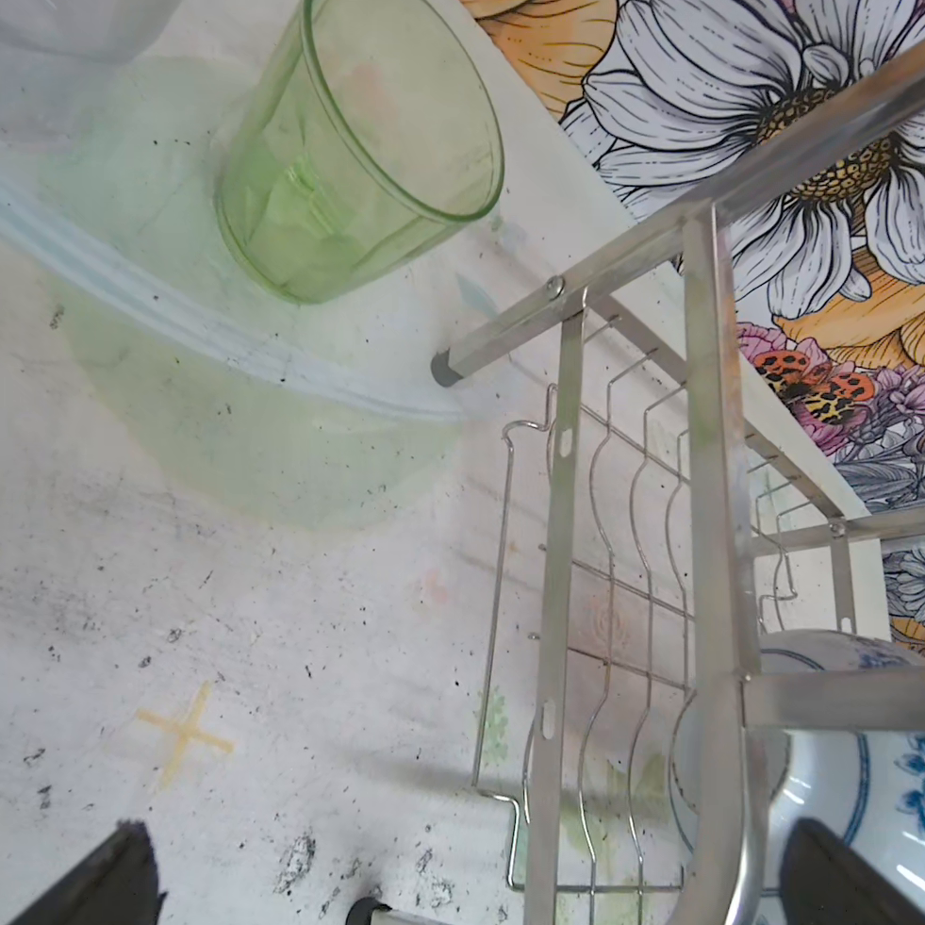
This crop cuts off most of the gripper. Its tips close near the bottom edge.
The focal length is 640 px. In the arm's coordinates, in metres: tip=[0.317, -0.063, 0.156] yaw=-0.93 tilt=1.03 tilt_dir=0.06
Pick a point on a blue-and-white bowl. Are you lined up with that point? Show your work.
Blue-and-white bowl: pixel (920, 801)
Where the gripper would land if lowered straight down: (146, 806)
Gap right in the picture ≈ 0.158 m
Gap up in the picture ≈ -0.001 m
Picture right, in the arm's axes = (cos(yaw), sin(yaw)) = (cos(-0.93), sin(-0.93)) = (0.598, -0.802)
Picture up, in the arm's axes = (-sin(yaw), cos(yaw)) = (0.802, 0.598)
Move = gap right × picture right + gap up × picture up = 0.158 × (0.598, -0.802) + (-0.001) × (0.802, 0.598) = (0.094, -0.127) m
Target = tip + move = (0.317, -0.063) + (0.094, -0.127) = (0.411, -0.190) m
Distance to move = √(0.094² + (-0.127)²) = 0.158 m
Lined up (within 0.02 m)? 0.158 ≥ 0.02, so no
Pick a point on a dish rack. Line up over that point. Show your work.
Dish rack: pixel (700, 507)
Where the gripper would land if lowered straight down: (146, 806)
Gap right in the picture ≈ 0.089 m
Gap up in the picture ≈ 0.073 m
Picture right, in the arm's axes = (cos(yaw), sin(yaw)) = (cos(-0.93), sin(-0.93)) = (0.598, -0.802)
Picture up, in the arm's axes = (-sin(yaw), cos(yaw)) = (0.802, 0.598)
Move = gap right × picture right + gap up × picture up = 0.089 × (0.598, -0.802) + 0.073 × (0.802, 0.598) = (0.112, -0.028) m
Target = tip + move = (0.317, -0.063) + (0.112, -0.028) = (0.429, -0.091) m
Distance to move = √(0.112² + (-0.028)²) = 0.115 m
Lined up already (within 0.02 m)? 0.115 ≥ 0.02, so no
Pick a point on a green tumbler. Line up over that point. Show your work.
Green tumbler: pixel (355, 197)
Where the gripper would land if lowered straight down: (146, 806)
Gap right in the picture ≈ 0.011 m
Gap up in the picture ≈ 0.167 m
Picture right, in the arm's axes = (cos(yaw), sin(yaw)) = (cos(-0.93), sin(-0.93)) = (0.598, -0.802)
Picture up, in the arm's axes = (-sin(yaw), cos(yaw)) = (0.802, 0.598)
Move = gap right × picture right + gap up × picture up = 0.011 × (0.598, -0.802) + 0.167 × (0.802, 0.598) = (0.141, 0.091) m
Target = tip + move = (0.317, -0.063) + (0.141, 0.091) = (0.458, 0.028) m
Distance to move = √(0.141² + 0.091²) = 0.168 m
Lined up already (within 0.02 m)? 0.168 ≥ 0.02, so no
